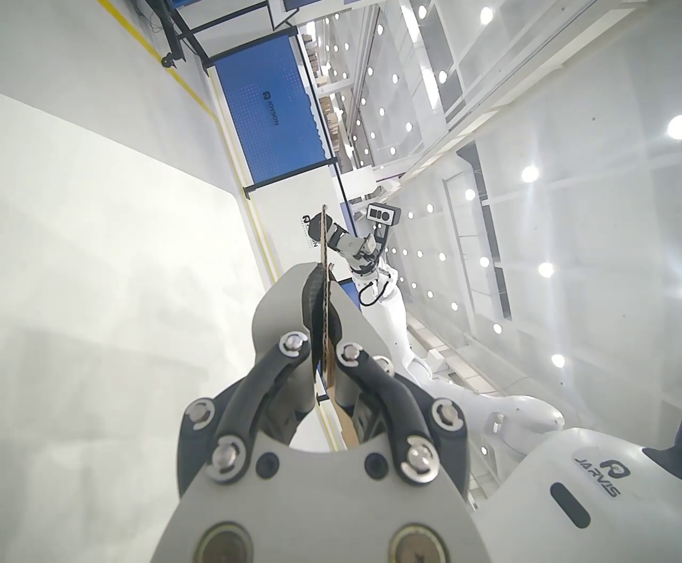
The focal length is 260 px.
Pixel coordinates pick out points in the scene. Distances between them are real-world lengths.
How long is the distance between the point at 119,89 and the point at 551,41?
4.184m

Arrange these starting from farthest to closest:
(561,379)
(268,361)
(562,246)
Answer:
(561,379) > (562,246) > (268,361)

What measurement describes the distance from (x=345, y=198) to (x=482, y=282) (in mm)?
3764

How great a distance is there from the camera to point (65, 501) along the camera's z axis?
14.3cm

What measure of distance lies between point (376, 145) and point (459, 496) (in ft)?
25.383

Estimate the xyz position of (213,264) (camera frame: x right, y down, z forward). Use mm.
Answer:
(-209, -40, 473)

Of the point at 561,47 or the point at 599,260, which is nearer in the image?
the point at 561,47

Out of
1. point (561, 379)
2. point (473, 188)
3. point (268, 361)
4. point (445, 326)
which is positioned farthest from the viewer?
point (445, 326)

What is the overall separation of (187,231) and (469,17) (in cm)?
536.7

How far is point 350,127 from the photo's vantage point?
6785 millimetres

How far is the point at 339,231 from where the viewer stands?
1.706 ft

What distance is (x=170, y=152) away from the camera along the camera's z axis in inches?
64.14

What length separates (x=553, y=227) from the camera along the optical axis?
3.535m

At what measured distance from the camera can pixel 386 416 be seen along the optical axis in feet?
0.227

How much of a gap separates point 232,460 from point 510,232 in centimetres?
533.3

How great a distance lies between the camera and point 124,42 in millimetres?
1367

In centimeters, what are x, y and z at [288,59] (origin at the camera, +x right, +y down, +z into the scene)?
(-43.5, -263.9, 284.9)

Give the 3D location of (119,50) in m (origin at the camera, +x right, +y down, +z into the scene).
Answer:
(-1.181, -1.347, 1.299)

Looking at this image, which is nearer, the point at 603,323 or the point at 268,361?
the point at 268,361

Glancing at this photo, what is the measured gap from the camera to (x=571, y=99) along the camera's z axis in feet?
9.252

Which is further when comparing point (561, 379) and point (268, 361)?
point (561, 379)

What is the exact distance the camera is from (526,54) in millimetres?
2788

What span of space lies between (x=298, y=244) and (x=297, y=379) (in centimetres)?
315.0
